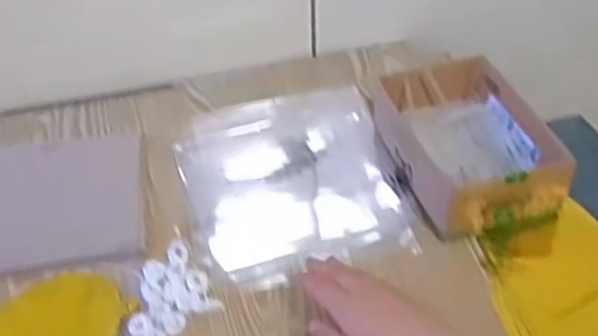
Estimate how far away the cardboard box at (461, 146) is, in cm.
70.0
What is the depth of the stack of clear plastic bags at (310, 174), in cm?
71.6
